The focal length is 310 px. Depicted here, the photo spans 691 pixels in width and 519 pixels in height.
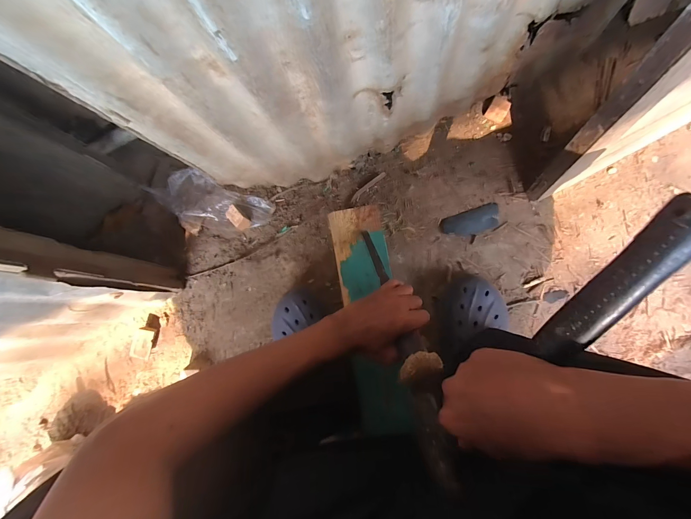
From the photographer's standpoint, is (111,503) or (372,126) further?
(372,126)

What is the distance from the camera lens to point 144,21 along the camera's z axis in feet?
0.827

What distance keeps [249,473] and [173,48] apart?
0.416 m

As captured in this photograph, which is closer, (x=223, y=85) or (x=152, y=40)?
(x=152, y=40)

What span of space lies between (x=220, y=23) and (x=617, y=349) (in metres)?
0.763

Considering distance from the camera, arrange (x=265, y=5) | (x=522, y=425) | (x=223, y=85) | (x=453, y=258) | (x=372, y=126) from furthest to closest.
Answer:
(x=453, y=258) → (x=372, y=126) → (x=223, y=85) → (x=265, y=5) → (x=522, y=425)

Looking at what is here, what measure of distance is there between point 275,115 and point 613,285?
0.390 metres

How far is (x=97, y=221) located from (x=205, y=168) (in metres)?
0.254

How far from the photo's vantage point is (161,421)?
26.8 centimetres

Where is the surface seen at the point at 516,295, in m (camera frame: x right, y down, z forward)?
(0.323, 0.068, 0.575)

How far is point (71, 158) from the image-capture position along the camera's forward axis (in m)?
0.523

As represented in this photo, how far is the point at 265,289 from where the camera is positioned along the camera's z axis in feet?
2.011

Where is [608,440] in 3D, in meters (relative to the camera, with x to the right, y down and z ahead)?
(0.158, 0.109, 0.183)

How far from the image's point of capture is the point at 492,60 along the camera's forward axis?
0.478 m

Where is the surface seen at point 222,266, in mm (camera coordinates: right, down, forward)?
(-251, 14, 623)

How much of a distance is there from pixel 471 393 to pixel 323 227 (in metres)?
0.438

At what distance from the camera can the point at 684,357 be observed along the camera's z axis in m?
0.548

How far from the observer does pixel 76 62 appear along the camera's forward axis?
0.280 metres

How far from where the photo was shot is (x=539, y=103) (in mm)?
595

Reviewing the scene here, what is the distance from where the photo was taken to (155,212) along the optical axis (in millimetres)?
643

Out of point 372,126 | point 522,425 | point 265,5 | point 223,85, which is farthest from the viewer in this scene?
point 372,126

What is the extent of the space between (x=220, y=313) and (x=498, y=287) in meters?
0.545

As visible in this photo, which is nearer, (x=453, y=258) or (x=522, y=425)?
(x=522, y=425)
